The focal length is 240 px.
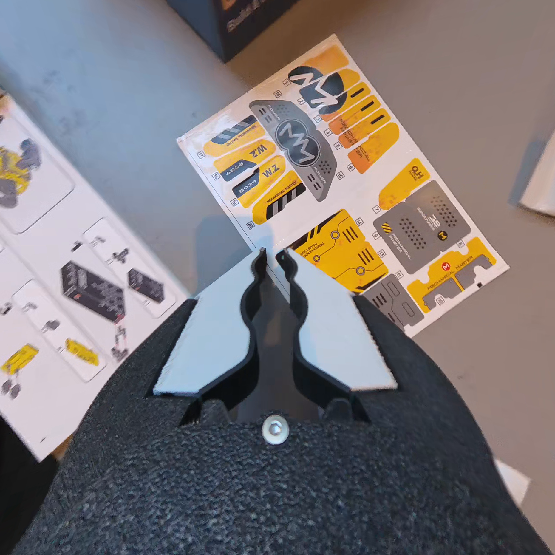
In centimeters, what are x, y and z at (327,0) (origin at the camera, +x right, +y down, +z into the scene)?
(3.3, -18.7, 16.1)

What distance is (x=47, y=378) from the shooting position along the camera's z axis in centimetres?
14.7

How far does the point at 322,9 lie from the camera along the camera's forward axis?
0.16 metres

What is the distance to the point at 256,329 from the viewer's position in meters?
0.15

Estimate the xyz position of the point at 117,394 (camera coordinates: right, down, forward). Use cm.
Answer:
(-4.1, 3.0, 6.2)

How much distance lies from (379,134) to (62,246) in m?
0.21

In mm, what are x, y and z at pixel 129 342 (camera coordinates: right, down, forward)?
(-92, 40, 149)

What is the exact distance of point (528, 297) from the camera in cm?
15.4

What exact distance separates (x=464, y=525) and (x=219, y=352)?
62 mm

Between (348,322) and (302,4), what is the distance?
8.43 inches

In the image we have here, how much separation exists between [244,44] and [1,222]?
0.19 meters

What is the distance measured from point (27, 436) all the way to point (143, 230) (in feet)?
0.46

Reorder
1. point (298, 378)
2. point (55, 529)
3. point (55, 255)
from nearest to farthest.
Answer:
point (55, 529)
point (298, 378)
point (55, 255)

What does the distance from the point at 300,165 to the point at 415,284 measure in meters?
0.11

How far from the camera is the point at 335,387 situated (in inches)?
2.57

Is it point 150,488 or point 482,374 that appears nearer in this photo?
point 150,488

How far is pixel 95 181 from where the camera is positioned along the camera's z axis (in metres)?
0.15

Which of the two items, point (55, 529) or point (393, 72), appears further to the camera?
point (393, 72)

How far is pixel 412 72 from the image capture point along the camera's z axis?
0.16 m

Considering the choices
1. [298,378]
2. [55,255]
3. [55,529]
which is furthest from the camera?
[55,255]

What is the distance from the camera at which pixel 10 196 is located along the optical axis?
151 mm

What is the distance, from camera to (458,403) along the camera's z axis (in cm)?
6.1
